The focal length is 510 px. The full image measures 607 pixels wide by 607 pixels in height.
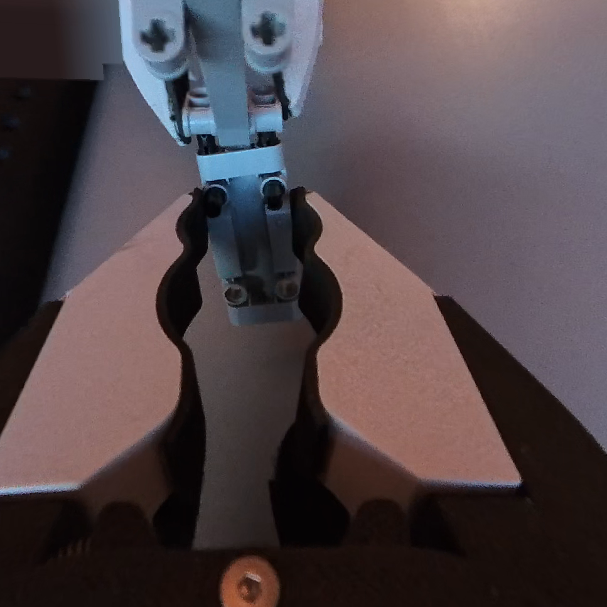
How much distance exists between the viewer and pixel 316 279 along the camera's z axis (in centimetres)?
10.5

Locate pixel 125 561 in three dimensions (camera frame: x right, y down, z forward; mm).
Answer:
(-19, 26, 55)

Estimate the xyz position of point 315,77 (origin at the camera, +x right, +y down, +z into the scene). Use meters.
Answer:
(0.004, -0.114, 0.239)

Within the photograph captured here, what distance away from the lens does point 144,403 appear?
75 mm

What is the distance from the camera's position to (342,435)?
73 millimetres

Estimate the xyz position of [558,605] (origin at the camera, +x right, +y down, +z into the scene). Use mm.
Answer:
(26, 30, 60)

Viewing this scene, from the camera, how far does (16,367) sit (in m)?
0.078

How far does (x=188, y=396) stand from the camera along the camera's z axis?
7.7 cm

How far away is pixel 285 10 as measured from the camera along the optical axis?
0.076m

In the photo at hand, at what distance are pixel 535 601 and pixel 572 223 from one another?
160 mm

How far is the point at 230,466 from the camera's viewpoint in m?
0.163

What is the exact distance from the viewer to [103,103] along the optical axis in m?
0.251

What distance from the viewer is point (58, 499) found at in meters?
0.064
